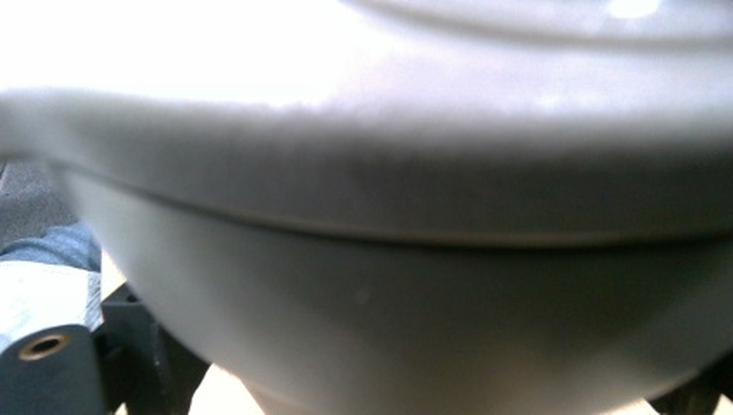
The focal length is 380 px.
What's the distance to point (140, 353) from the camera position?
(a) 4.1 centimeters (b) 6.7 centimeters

b

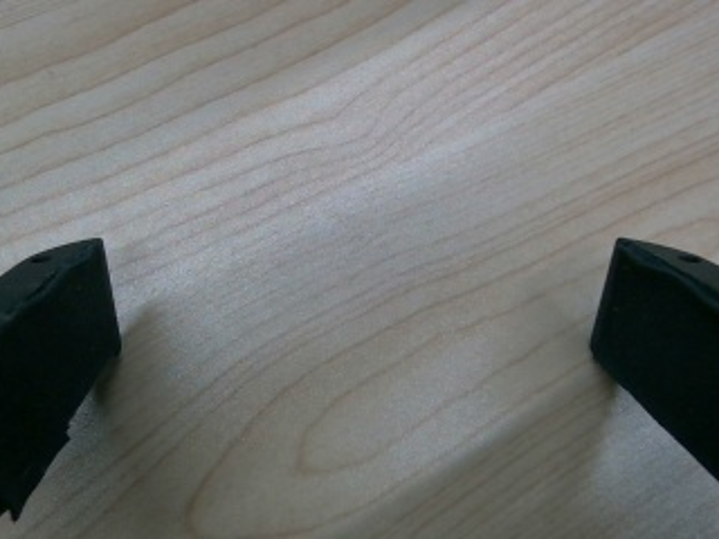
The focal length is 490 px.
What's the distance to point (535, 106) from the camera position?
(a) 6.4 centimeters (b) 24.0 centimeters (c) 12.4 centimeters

c

